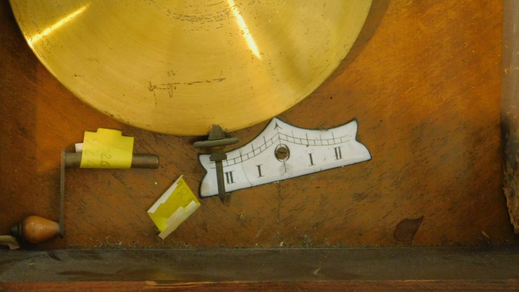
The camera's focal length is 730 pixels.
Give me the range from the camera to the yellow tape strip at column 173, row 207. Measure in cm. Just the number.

43.1

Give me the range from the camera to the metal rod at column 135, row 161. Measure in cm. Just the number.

42.2

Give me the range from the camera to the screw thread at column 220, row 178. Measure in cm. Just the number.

42.0

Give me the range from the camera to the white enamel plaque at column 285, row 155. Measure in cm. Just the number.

43.4

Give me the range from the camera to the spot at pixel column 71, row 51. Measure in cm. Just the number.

38.3

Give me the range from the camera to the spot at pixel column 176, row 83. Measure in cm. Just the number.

39.1

